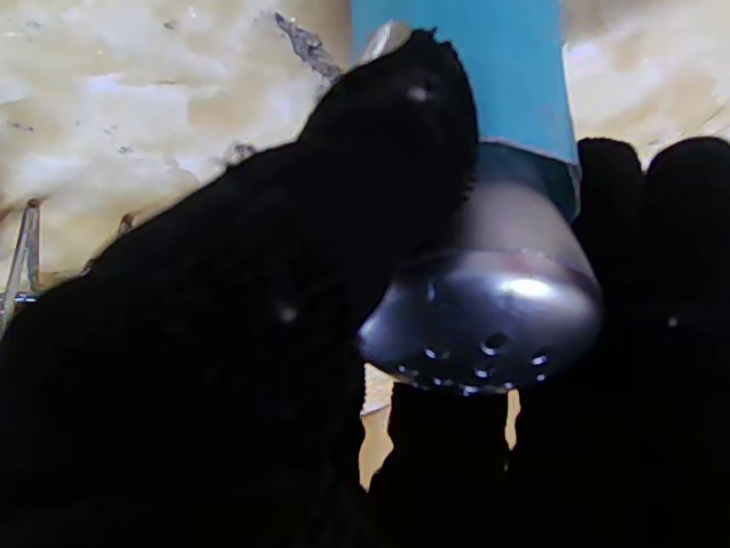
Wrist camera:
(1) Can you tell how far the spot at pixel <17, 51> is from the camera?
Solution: 0.150 meters, roughly.
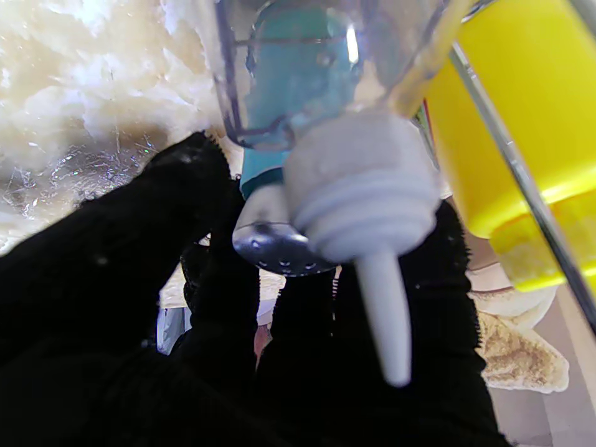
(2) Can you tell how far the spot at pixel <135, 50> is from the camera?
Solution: 0.156 meters, roughly.
